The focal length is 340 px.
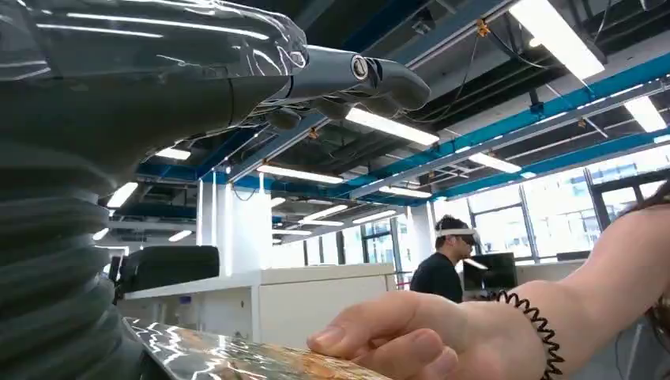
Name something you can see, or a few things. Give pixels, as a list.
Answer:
- shiny card (238, 360)

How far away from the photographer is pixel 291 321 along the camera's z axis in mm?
331
